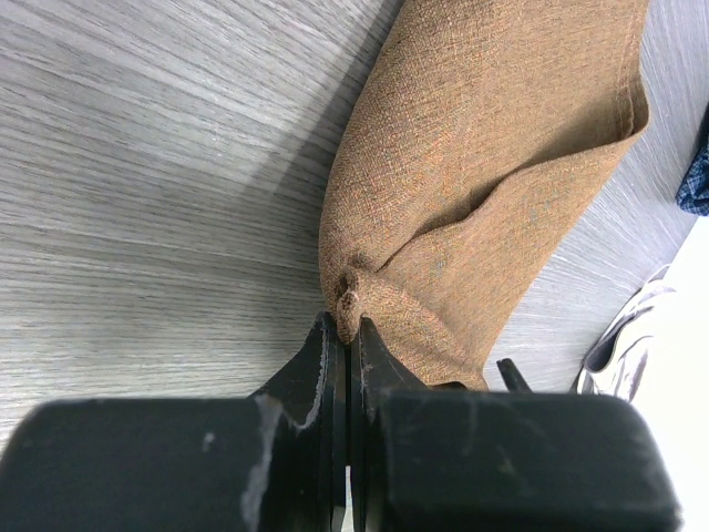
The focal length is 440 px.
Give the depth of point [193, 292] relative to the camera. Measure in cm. 14.4
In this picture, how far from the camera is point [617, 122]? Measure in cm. 29.3
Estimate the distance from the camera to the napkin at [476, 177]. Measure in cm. 21.8
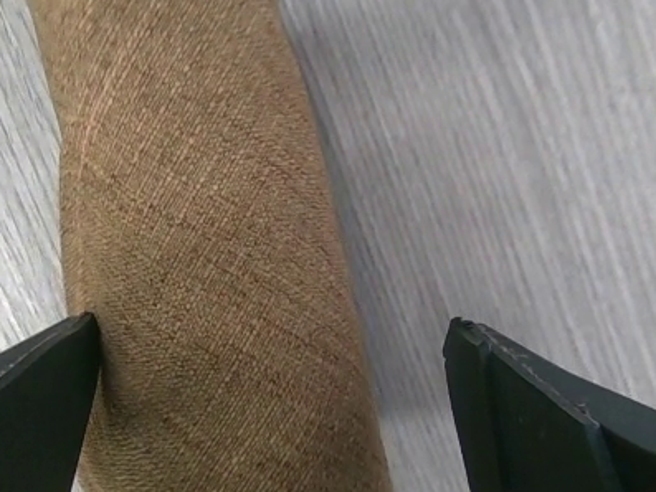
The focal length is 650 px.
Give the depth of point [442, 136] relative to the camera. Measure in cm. 17.3
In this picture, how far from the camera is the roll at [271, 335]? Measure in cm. 13.4
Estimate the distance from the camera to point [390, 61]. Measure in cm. 17.0
